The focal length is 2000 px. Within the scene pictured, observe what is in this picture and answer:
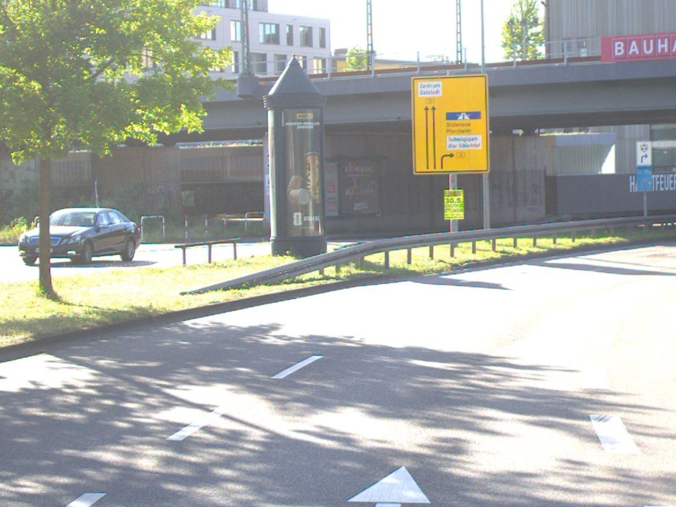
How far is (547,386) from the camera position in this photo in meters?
20.8

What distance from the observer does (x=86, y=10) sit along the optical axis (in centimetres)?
3410

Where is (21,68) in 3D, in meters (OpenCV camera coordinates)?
(-4.33, -2.52, 27.59)

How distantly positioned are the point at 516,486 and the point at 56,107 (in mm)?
20486

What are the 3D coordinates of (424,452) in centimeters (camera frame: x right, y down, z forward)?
(64, 145, 1468)

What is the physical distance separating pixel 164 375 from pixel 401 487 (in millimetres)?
8709

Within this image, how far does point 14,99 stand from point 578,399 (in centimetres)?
1479

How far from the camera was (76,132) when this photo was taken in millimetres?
32621

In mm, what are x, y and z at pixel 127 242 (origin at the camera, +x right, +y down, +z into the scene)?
(-5640, -276, 53838)

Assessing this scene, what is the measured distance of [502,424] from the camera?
17084 millimetres

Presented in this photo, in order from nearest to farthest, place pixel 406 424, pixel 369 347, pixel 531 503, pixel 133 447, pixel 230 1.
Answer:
1. pixel 531 503
2. pixel 133 447
3. pixel 406 424
4. pixel 369 347
5. pixel 230 1

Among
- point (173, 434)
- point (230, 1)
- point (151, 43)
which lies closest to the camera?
point (173, 434)

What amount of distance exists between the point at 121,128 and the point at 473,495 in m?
21.0

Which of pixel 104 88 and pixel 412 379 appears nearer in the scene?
pixel 412 379

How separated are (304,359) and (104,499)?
1172 cm

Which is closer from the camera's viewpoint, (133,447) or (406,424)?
(133,447)

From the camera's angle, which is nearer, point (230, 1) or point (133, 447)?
point (133, 447)

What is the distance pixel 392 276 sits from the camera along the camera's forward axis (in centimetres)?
4439

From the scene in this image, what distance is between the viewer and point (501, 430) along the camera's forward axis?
1641cm

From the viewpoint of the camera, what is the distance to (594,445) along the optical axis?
607 inches

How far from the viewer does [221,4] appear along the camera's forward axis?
1382 inches

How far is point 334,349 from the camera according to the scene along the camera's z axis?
994 inches

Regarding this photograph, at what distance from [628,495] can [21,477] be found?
387 cm
